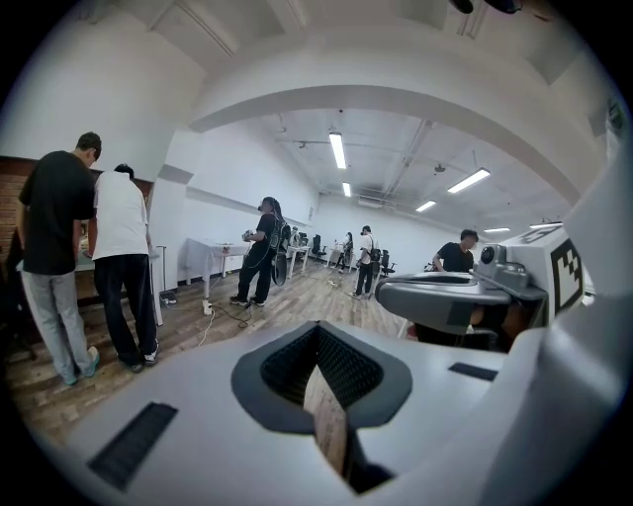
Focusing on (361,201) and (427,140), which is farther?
(361,201)

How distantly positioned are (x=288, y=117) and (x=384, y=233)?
5.048 m

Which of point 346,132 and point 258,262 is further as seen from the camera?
point 346,132

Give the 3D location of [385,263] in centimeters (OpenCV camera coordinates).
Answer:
(273.8, 53.7, 552.5)

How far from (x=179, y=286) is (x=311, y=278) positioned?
2881 mm

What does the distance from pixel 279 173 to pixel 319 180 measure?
204.2 cm

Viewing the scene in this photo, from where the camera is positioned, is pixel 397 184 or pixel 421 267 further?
pixel 421 267

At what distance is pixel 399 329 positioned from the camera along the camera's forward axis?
6.888ft

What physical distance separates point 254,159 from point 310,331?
313.9cm

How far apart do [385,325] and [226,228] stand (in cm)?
321.4

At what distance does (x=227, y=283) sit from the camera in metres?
2.430

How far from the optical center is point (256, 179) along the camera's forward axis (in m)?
2.676

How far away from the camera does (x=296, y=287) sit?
307.7 cm

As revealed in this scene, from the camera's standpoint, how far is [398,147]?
8.204 feet

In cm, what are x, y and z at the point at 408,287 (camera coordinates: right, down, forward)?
(6.7, 2.7, 9.6)

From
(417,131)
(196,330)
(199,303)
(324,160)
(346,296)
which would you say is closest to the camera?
(196,330)

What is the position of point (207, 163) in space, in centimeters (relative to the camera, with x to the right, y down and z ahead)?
(-150.0, -119.8, 162.4)

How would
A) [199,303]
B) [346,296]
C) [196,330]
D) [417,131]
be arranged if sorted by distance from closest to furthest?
[196,330]
[199,303]
[417,131]
[346,296]

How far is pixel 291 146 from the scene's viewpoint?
122.52 inches

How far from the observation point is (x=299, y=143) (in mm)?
2921

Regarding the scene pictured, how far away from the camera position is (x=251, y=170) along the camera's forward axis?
2.474 meters

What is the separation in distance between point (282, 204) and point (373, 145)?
102.00 inches

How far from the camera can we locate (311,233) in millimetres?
6166
